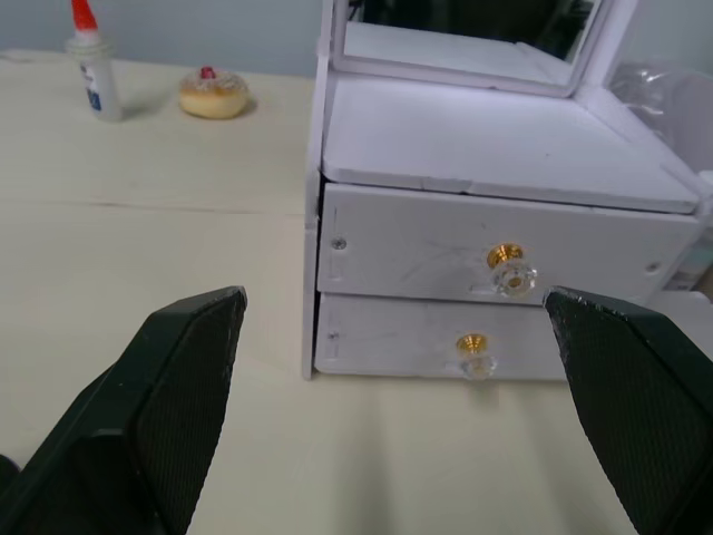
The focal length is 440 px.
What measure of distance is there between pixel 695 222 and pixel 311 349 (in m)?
0.179

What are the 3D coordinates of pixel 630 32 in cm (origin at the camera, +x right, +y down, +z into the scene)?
(15.6, -13.2, 24.7)

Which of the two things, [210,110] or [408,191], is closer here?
[408,191]

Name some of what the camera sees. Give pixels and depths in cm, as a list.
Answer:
- gold knobs [508,254]: 18.2 cm

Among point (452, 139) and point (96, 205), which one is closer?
point (452, 139)

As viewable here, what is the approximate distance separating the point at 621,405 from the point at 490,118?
19.5 centimetres

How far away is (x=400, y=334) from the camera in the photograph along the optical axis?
215 millimetres

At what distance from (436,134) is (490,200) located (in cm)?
5.5

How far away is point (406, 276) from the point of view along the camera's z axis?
19.1 cm

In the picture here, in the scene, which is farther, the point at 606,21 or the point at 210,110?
the point at 210,110

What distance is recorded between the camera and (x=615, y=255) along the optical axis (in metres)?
0.187

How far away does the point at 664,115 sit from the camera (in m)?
0.327

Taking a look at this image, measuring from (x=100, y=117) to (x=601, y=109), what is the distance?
480mm

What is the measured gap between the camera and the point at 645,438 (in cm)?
6.7

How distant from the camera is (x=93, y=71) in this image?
439 millimetres

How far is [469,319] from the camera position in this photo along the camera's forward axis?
0.208m

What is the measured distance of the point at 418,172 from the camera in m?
0.171

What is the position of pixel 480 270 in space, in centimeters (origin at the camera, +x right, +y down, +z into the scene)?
(5.3, 0.2, 18.9)
